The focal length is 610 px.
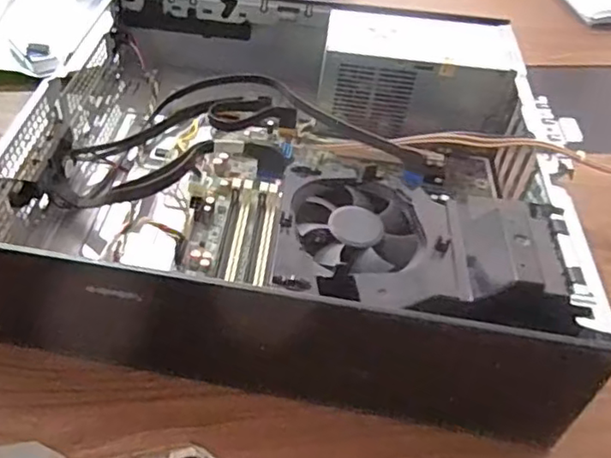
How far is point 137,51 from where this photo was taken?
23.11 inches

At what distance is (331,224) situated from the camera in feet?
1.321

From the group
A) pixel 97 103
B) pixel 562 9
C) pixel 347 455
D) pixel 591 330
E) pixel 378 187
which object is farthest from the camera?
pixel 562 9

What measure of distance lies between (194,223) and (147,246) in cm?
4.0

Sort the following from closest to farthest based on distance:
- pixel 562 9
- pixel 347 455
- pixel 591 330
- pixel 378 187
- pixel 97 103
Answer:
pixel 591 330 → pixel 347 455 → pixel 378 187 → pixel 97 103 → pixel 562 9

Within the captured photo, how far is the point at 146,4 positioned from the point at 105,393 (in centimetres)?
37.3

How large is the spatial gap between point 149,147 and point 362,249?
23.9 centimetres

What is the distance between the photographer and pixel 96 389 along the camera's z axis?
1.265 ft

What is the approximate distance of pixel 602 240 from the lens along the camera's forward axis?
0.522 m

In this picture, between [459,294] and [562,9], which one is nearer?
[459,294]

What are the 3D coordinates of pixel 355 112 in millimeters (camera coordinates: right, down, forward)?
(42, -106, 546)

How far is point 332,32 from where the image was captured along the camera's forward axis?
1.710 ft

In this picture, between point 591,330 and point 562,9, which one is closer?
point 591,330

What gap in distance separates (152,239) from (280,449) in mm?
179

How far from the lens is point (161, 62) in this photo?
1.978 ft

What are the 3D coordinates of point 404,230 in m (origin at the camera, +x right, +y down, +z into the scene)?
(0.061, -0.001, 0.409)

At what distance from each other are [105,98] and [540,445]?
17.73 inches

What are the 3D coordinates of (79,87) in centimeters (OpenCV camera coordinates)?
(-20.2, -12.6, 50.7)

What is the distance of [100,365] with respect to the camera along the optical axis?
40.0cm

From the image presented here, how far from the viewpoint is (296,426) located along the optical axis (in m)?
0.389

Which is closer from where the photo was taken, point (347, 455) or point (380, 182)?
point (347, 455)

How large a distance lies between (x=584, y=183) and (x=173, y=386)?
1.227 feet

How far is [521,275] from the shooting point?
14.12 inches
